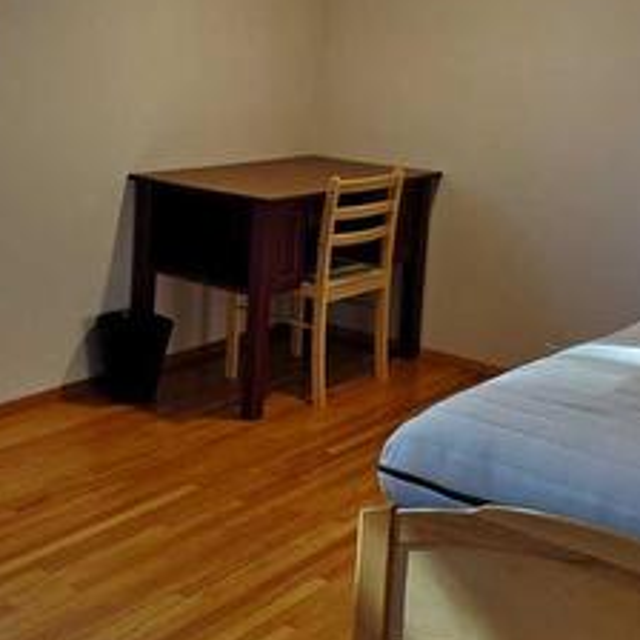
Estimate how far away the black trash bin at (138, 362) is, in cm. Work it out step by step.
Edge pixels: (129, 310), (129, 402)
Real size ~ 33.8 cm
Size in the image = 402 - 310 = 92 px
Focal length ~ 1060 px
Depth = focal length * real size / size in the image = 1060 * 33.8 / 92 = 389.4 cm
